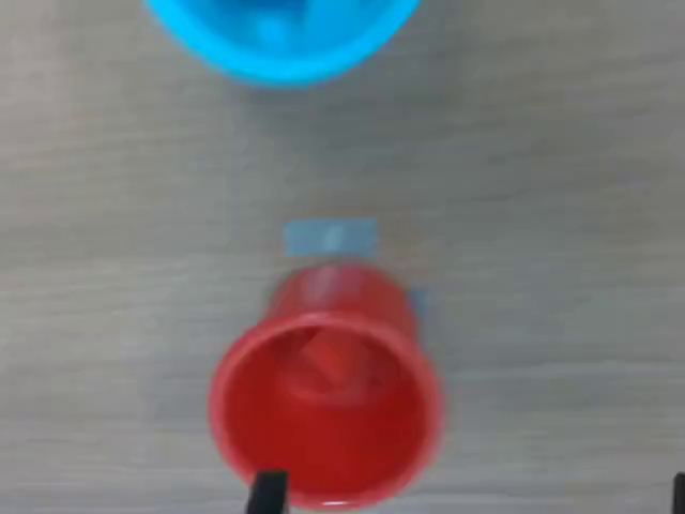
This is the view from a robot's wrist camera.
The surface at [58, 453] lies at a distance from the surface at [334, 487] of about 7.1 in.
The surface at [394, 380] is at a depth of 12.8 in.
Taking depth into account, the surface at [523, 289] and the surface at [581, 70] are 4.0 in apart.
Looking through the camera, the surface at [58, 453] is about 14.7 in away.
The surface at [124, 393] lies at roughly 14.0 in from the camera.
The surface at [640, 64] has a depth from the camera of 10.6 in.
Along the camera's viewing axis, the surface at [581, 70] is 10.7 in out.
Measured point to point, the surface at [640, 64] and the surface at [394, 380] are 7.0 in apart.
